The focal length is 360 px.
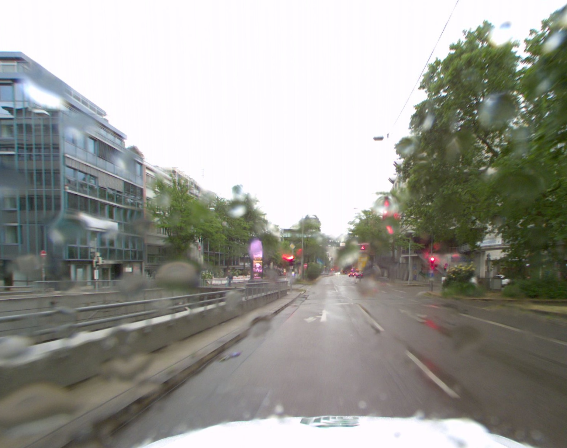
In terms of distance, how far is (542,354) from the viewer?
627 centimetres

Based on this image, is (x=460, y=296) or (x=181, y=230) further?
(x=181, y=230)

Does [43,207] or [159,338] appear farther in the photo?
[43,207]

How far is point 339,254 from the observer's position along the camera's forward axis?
59.1m

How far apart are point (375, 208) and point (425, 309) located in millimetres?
35107

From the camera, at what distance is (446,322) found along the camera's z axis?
11453 mm

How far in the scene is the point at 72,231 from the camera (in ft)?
130

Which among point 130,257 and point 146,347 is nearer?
point 146,347

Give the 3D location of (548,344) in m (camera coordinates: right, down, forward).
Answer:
(6.02, 2.65, 7.21)

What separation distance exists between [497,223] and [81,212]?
39419 millimetres

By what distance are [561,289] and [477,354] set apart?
18294 millimetres

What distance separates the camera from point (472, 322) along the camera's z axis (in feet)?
37.2

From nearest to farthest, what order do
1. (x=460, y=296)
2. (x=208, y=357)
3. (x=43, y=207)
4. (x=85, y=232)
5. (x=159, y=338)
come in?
1. (x=208, y=357)
2. (x=159, y=338)
3. (x=460, y=296)
4. (x=43, y=207)
5. (x=85, y=232)

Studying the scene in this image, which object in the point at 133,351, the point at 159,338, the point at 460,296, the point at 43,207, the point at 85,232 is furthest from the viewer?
the point at 85,232

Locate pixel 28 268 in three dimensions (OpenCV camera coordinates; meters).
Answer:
(-22.44, 4.19, 34.50)

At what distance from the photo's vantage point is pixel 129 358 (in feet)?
19.4

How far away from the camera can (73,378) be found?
4676mm

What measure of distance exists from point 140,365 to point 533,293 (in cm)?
2246

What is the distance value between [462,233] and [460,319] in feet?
56.3

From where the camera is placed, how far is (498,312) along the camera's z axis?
1363 cm

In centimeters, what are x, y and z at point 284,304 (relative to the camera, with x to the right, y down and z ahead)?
(11, 414, 1828)

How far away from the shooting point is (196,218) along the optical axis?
4661 cm

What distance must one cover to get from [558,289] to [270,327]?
18.9 metres
